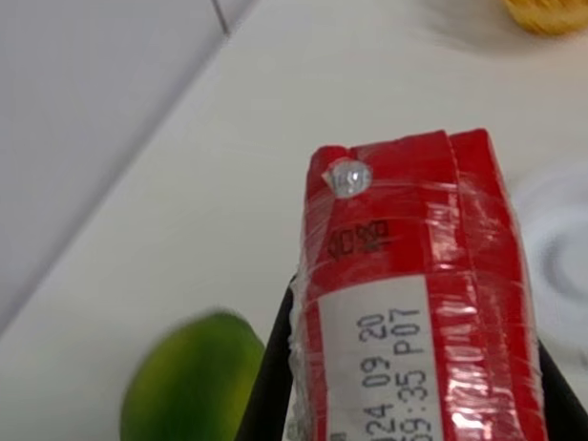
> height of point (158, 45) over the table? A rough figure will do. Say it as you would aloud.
Four centimetres.
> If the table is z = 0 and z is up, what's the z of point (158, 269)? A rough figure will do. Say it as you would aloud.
Zero centimetres.
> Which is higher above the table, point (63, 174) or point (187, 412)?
Point (187, 412).
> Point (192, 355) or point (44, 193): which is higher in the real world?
Point (192, 355).
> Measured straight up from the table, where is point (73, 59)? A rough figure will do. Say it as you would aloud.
Eight centimetres.
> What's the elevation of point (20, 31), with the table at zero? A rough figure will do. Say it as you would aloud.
Eleven centimetres.
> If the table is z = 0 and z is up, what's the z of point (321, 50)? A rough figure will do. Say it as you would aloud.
Zero centimetres.
